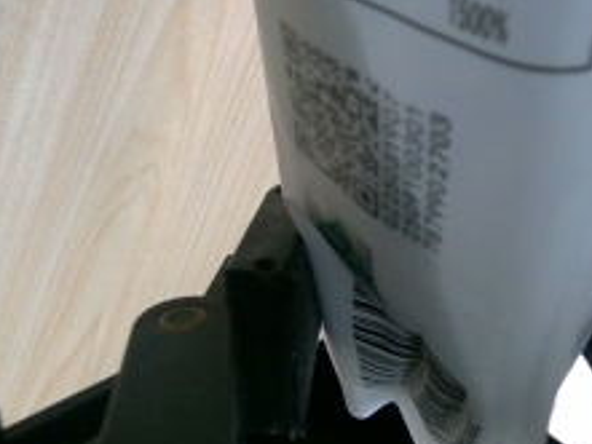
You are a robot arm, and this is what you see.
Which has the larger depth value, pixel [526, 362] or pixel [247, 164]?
pixel [247, 164]
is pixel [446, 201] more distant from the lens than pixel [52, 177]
nope
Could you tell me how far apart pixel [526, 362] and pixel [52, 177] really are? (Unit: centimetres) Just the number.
19.7
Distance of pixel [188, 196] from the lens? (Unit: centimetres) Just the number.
29.2
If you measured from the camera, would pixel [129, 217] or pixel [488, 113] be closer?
pixel [488, 113]
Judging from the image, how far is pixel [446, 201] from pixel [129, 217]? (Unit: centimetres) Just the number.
22.6
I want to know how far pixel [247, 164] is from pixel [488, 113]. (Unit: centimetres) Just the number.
27.1
